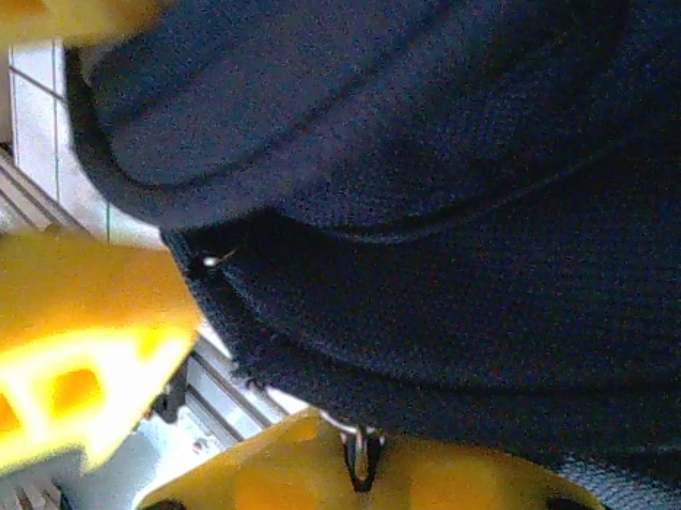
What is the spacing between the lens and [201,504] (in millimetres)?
64

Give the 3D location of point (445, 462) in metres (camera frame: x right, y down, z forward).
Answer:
(0.013, 0.026, 0.073)

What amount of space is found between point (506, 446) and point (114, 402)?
65 millimetres

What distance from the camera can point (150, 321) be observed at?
95 mm

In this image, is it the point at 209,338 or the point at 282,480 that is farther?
the point at 209,338

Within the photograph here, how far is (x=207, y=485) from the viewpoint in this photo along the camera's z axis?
0.223ft

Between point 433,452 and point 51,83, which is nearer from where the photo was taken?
point 433,452

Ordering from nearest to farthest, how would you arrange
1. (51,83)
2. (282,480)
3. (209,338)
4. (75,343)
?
(282,480), (75,343), (209,338), (51,83)

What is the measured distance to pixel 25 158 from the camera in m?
0.554

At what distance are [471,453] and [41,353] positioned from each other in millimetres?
67

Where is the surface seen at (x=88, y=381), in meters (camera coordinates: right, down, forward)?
(-0.044, 0.022, 0.101)

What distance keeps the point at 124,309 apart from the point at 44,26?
0.047 m

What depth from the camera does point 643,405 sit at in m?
0.070

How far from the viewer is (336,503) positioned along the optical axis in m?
0.065

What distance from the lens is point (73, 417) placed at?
0.322 feet

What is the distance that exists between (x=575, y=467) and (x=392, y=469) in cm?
2.6

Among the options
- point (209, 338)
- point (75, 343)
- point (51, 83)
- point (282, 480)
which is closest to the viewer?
point (282, 480)

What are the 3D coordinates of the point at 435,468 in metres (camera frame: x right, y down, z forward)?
(0.012, 0.026, 0.072)

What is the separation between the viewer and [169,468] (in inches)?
17.84

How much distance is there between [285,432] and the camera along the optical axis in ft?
0.267

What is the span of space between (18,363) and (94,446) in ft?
0.073

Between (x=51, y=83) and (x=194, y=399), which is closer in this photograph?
(x=194, y=399)
